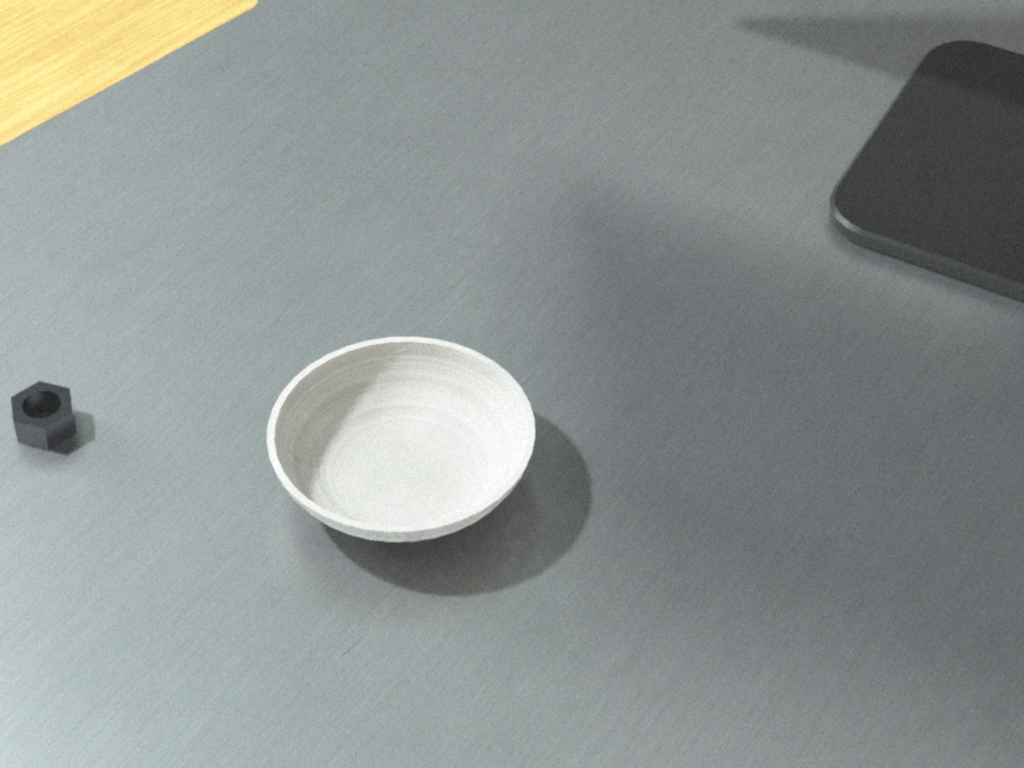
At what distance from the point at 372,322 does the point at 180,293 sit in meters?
0.093

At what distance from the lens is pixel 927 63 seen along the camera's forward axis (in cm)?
115.3

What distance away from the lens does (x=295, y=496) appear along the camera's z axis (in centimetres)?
91.7

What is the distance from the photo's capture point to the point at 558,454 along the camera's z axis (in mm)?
974

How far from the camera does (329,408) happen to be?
976 mm

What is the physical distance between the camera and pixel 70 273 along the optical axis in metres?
1.056

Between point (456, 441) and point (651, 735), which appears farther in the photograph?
point (456, 441)

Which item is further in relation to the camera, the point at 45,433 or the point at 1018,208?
the point at 1018,208

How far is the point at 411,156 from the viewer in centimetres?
111.6

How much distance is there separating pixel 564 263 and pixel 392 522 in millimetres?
182

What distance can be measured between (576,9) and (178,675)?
1.558ft

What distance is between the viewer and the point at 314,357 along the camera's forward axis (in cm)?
101.7

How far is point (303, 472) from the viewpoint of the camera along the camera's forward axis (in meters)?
0.952

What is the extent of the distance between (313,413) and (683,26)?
0.349 meters

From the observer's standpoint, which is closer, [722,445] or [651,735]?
[651,735]

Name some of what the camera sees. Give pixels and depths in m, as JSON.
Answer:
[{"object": "bowl", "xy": [401, 438], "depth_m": 0.976}]

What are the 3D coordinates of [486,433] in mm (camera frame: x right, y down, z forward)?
(-11, 21, 971)

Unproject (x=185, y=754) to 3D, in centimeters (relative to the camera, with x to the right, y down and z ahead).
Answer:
(-12.6, 14.3, 86.4)
